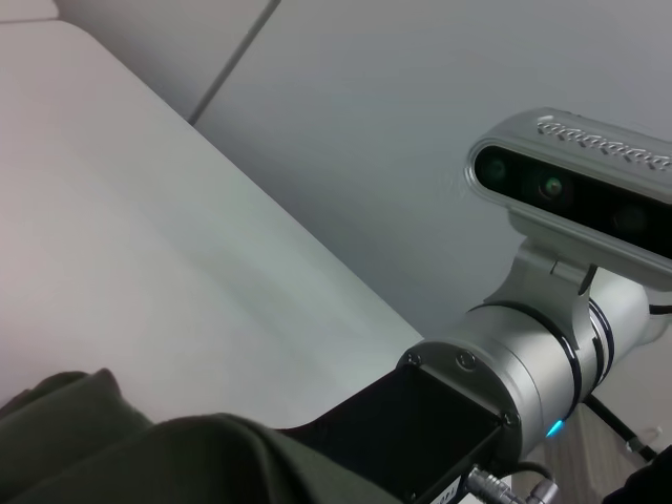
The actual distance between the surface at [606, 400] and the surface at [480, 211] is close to 221.4 centimetres.
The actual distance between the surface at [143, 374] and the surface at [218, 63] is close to 37.9 centimetres.
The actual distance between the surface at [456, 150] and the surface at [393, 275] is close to 15.1 centimetres.
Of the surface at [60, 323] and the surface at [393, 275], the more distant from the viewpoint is the surface at [393, 275].
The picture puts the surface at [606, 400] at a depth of 255.2 centimetres.
